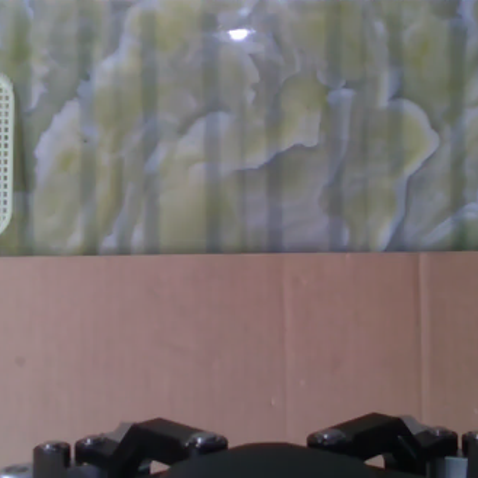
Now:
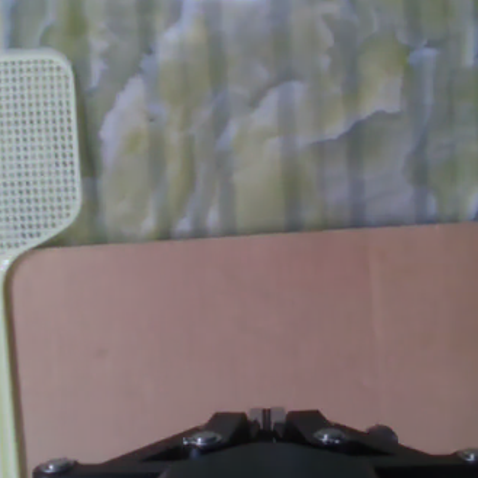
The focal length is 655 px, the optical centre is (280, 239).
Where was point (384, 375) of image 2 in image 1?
[293, 394]
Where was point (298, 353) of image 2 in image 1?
[211, 369]
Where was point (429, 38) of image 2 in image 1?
[347, 80]
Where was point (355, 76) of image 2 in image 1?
[277, 111]
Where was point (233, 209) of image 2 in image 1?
[157, 229]
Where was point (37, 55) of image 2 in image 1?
out of view
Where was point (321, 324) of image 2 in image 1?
[235, 342]
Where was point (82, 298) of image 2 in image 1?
[6, 305]
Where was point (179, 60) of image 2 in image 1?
[113, 88]
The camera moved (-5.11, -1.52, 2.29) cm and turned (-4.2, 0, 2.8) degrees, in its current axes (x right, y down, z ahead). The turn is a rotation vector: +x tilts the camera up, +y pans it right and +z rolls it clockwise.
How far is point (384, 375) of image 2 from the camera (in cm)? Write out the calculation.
Same point in image 1: (293, 394)
Lens distortion: small
Without the rotation = (293, 394) rotated by (4.2, 0, -2.8) degrees = (299, 343)
Disparity in x = 299 - 384 = -85 px
Pixels from centre = 299 - 280 = 19 px
Depth = (focal length · move right - pixels from centre · move ahead) / disparity = (655 · (-5.11) - 19 · 2.29) / (-85) = (-3347.05 - 43.51) / (-85) = -3390.56 / (-85) = 39.9 cm
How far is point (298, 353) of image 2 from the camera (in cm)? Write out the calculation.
Same point in image 1: (211, 369)
Lens distortion: small
Without the rotation = (211, 369) rotated by (4.2, 0, -2.8) degrees = (217, 323)
Disparity in x = 217 - 298 = -81 px
Pixels from centre = 217 - 280 = -63 px
Depth = (focal length · move right - pixels from centre · move ahead) / disparity = (655 · (-5.11) - (-63) · 2.29) / (-81) = (-3347.05 - (-144.27)) / (-81) = -3202.78 / (-81) = 39.5 cm
